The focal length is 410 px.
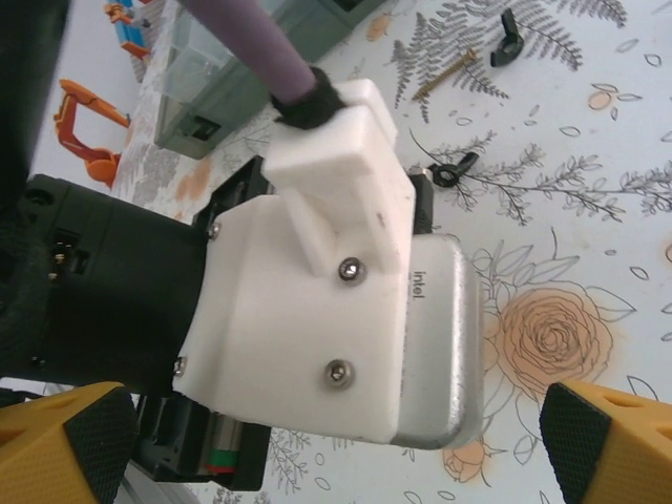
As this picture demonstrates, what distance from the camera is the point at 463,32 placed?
0.215 meters

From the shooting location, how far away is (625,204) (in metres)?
0.142

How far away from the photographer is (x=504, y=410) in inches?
6.09

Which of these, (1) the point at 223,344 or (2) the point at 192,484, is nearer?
(1) the point at 223,344

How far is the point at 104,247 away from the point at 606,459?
0.395 feet

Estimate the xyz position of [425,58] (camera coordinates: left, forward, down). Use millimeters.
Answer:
(-50, 230, -108)

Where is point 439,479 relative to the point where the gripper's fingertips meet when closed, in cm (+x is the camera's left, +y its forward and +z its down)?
(-4.1, 7.3, 5.8)

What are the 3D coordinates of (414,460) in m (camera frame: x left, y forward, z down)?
(-0.033, 0.176, 0.090)

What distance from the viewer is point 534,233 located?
16.3 centimetres

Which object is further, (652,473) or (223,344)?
(223,344)

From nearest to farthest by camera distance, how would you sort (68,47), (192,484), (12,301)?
(12,301), (192,484), (68,47)

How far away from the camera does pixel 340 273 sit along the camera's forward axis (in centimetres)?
8.4

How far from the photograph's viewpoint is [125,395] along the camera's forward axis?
3.57 inches

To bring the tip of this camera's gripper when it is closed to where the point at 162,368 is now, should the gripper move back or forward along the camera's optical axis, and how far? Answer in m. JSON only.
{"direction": "forward", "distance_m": 0.022}

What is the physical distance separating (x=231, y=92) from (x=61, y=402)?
11.91 inches

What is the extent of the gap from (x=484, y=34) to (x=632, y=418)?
0.192 m

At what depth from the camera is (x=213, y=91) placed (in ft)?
1.096

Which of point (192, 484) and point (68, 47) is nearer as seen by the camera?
point (192, 484)

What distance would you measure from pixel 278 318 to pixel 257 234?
0.022 m

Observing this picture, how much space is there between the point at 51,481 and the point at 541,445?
143 millimetres

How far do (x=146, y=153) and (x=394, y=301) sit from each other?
0.609 meters

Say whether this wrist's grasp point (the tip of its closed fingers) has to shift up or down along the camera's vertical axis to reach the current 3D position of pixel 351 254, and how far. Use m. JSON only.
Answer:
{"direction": "up", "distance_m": 0.033}

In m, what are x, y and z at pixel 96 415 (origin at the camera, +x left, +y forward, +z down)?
(0.047, 0.080, 0.032)

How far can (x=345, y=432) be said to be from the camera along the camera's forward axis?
0.074 metres

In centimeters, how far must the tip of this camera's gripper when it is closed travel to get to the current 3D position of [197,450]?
4.6

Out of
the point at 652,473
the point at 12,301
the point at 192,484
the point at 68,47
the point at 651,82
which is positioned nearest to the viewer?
the point at 652,473

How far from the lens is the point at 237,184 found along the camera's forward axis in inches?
5.78
